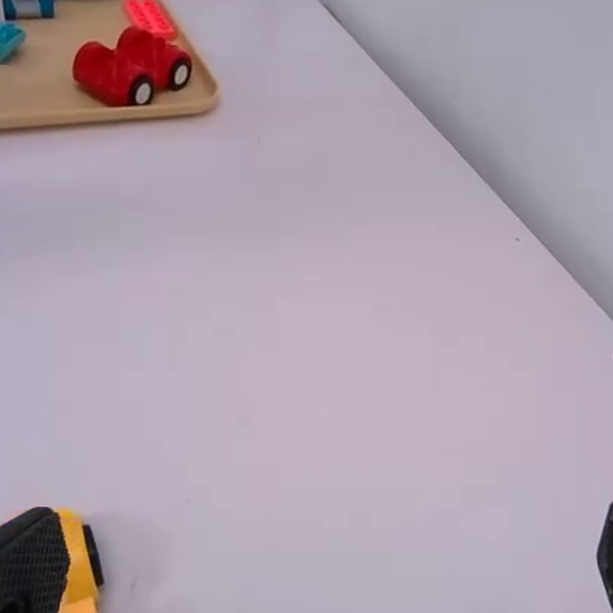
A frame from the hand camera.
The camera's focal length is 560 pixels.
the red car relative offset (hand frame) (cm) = 16.5 left, then 6.4 up, then 41.0 forward
